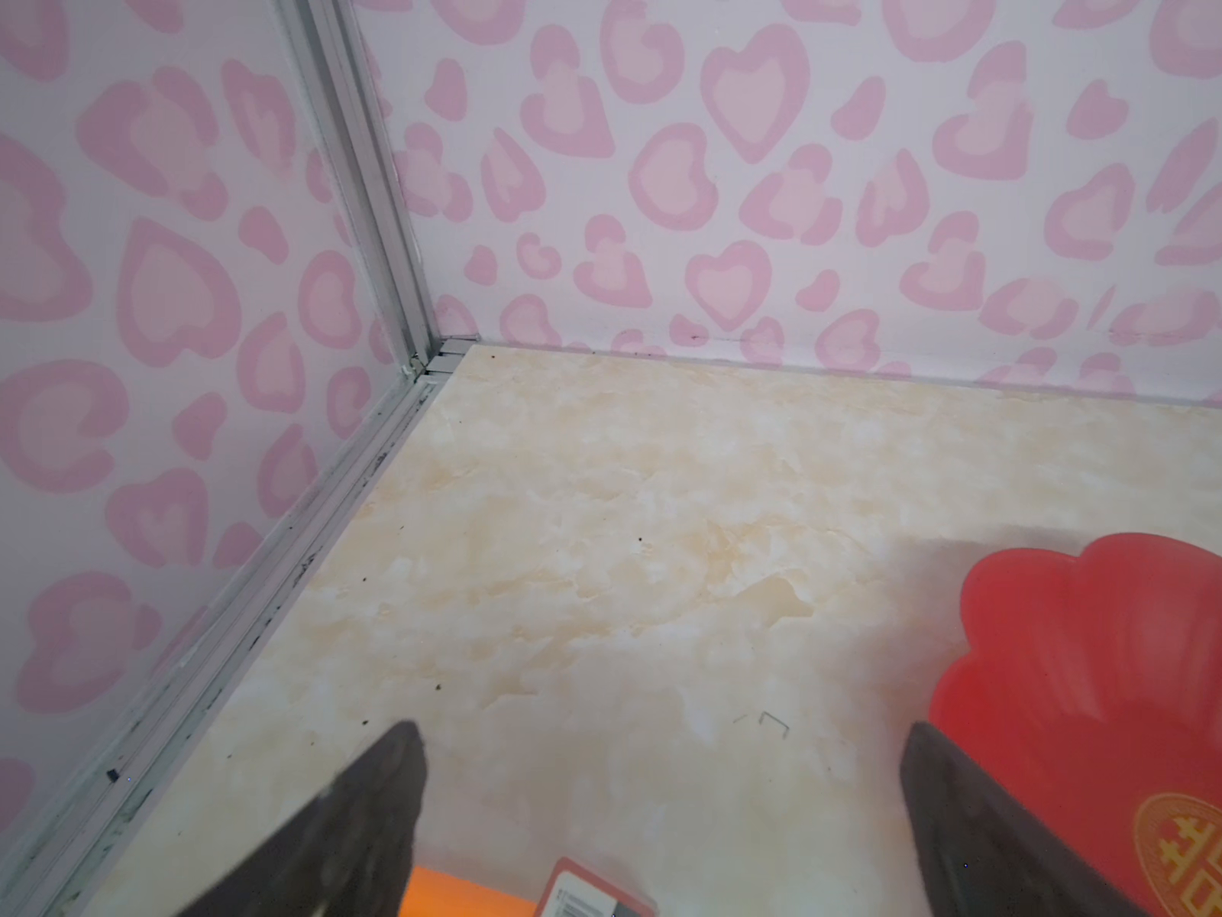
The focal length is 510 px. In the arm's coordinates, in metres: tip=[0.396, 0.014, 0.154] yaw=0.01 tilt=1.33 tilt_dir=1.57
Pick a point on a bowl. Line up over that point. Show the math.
Bowl: at (1134, 635)
Where the gripper would land: below the picture
Error right in the picture ≈ 0.239 m
Error up in the picture ≈ 0.097 m
Picture right, in the arm's axes = (cos(yaw), sin(yaw)) = (cos(0.01), sin(0.01)) = (1.000, 0.010)
Picture up, in the arm's axes = (-sin(yaw), cos(yaw)) = (-0.010, 1.000)
Move = error right × picture right + error up × picture up = 0.239 × (1.000, 0.010) + 0.097 × (-0.010, 1.000) = (0.238, 0.099) m
Target = tip + move = (0.396, 0.014) + (0.238, 0.099) = (0.634, 0.113) m
Length of the move = √(0.238² + 0.099²) = 0.258 m
Lined up already (within 0.02 m)? 0.258 ≥ 0.02, so no
